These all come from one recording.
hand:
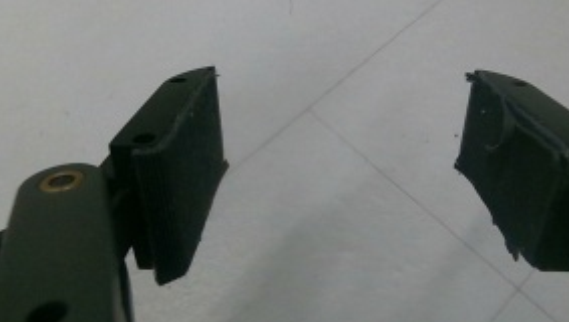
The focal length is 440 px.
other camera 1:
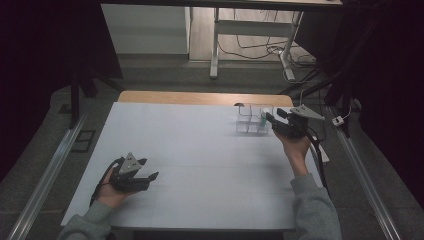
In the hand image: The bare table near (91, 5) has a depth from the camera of 0.21m.
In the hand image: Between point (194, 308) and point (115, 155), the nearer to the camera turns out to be point (115, 155).
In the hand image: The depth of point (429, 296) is 0.13m.
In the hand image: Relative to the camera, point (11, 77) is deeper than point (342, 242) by 0.05m.
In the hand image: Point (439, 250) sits 0.13m from the camera.
